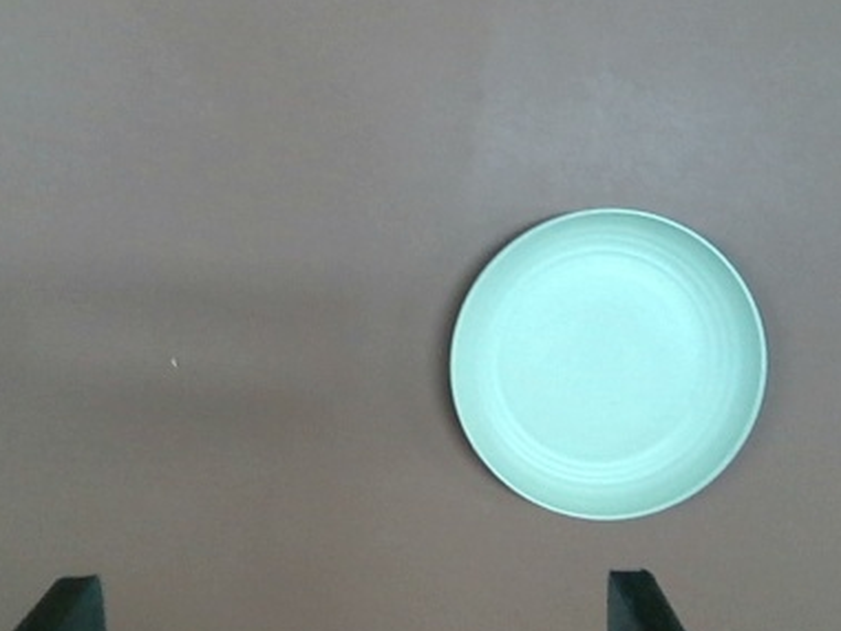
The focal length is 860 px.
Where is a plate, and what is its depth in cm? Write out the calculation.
Position in the image: (608, 367)
Opposite edges: (451, 365), (764, 365)
Span in the image = 764 - 451 = 313 px
Real span: about 22.5 cm
Distance from the camera = focal length * real span / span in the image = 860 * 22.5 / 313 = 61.8 cm
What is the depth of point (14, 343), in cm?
64.1
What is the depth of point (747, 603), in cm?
64.5
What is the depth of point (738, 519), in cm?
63.9
